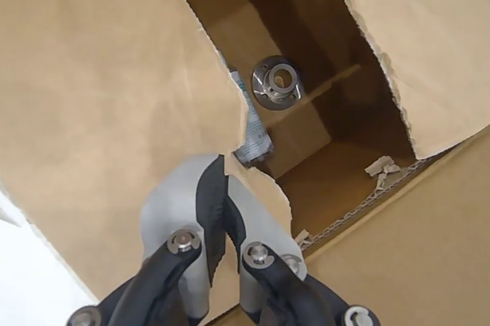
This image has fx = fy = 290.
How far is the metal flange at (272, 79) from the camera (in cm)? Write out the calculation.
Real size ≈ 5.8 cm
Endpoints: (261, 60), (288, 107)
Size in pixels = √((288 - 261)² + (107 - 60)²) = 54 px
Depth = focal length × real size / size in pixels = 290 × 5.8 / 54 = 31.1 cm
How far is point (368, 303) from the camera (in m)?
0.14
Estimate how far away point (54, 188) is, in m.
0.14
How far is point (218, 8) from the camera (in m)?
0.30
